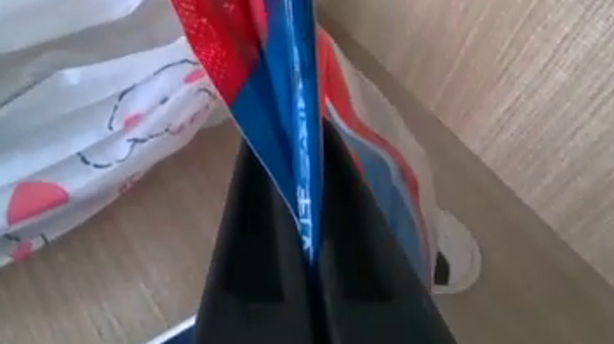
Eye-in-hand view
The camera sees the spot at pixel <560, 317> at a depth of 32.5 centimeters.
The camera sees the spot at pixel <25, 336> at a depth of 23.4 centimeters.
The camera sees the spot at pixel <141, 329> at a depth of 25.1 centimeters.
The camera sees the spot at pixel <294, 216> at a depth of 9.0 centimeters.
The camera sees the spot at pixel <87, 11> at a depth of 34.3 centimeters.
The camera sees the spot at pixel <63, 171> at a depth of 23.7 centimeters.
